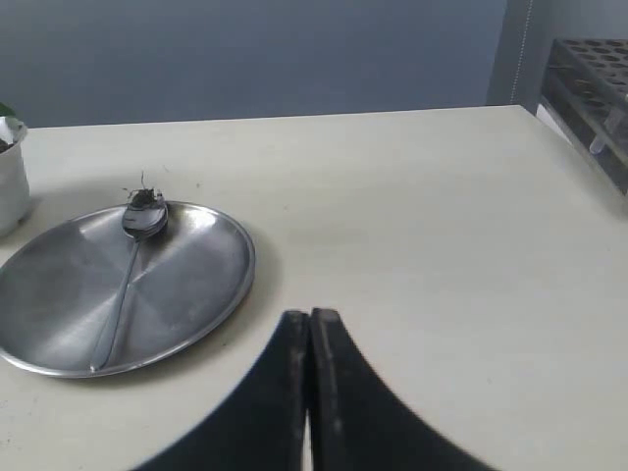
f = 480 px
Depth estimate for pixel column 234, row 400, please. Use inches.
3.0 in

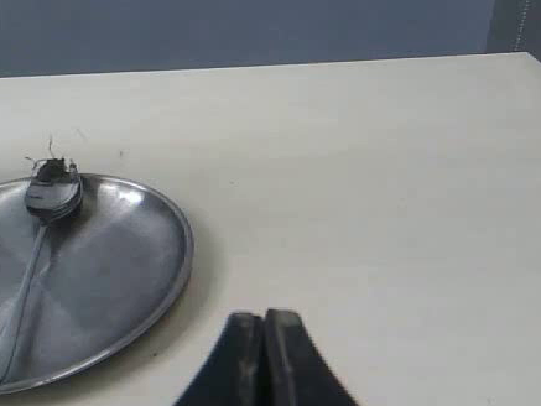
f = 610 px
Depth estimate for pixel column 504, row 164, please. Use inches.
19.9 in

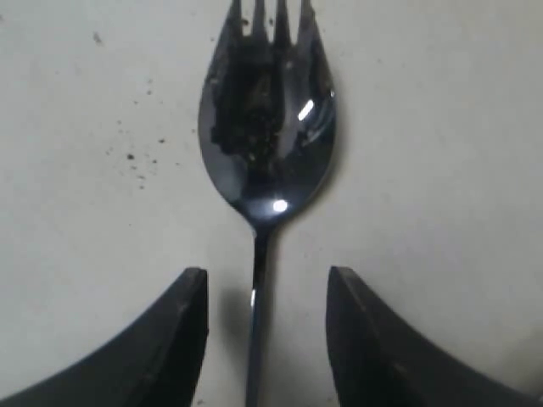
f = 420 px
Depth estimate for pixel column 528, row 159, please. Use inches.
4.9 in

